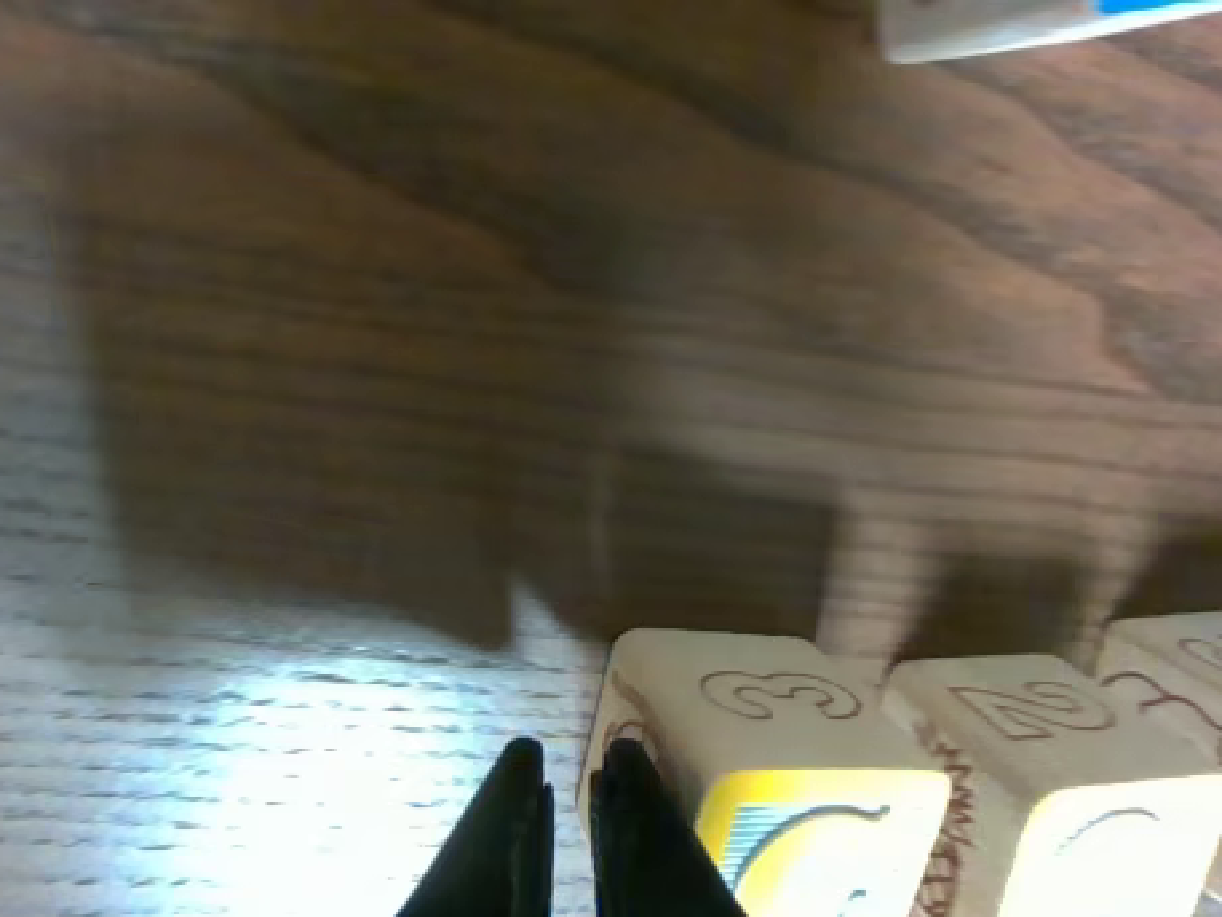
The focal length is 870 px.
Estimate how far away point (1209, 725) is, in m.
0.113
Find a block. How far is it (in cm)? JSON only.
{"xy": [811, 792], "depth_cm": 8.9}
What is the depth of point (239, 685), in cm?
10.2
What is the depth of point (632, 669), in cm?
10.6
